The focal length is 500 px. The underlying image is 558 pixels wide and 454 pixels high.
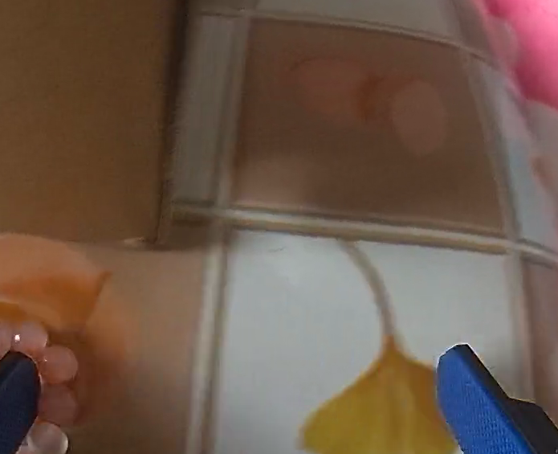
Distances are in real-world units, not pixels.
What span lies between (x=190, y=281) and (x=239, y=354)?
0.092 ft

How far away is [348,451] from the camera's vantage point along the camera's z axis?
13.5 cm

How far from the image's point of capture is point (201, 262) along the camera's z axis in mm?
161

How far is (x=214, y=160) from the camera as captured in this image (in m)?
0.182

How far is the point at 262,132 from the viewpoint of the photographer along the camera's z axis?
192 millimetres

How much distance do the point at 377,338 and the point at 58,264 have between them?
0.105 m

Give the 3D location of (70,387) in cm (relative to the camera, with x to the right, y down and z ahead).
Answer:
(-5.8, 4.6, 12.7)

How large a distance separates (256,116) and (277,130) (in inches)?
0.40

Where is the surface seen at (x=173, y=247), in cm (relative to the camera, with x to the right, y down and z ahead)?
(-3.4, 0.7, 16.1)

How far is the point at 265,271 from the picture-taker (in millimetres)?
164

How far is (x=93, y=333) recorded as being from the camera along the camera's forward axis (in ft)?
0.457

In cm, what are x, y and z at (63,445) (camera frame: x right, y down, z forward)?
(-5.6, 5.8, 11.5)

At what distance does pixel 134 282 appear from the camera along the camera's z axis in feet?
0.495

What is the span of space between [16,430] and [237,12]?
0.662ft

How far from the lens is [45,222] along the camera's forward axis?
148 mm

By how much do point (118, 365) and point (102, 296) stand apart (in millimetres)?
22

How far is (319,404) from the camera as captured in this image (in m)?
0.142

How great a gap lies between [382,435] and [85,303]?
0.098m
